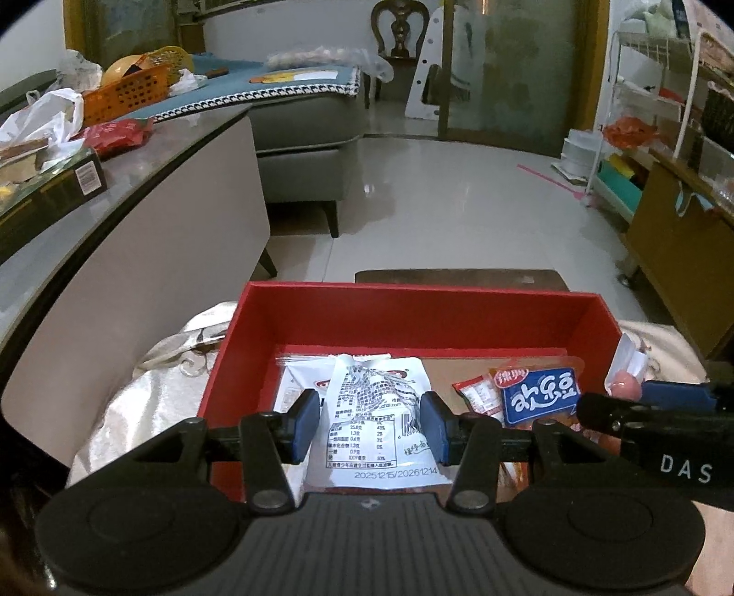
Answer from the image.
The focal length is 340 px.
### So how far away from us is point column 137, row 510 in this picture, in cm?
roughly 4.6 centimetres

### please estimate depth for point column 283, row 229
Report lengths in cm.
roughly 91.4 centimetres

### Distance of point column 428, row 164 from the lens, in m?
roughly 1.275 metres

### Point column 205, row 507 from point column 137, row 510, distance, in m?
roughly 0.015 metres

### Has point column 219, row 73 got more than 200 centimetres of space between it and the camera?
no

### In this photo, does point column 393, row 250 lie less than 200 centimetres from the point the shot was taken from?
yes

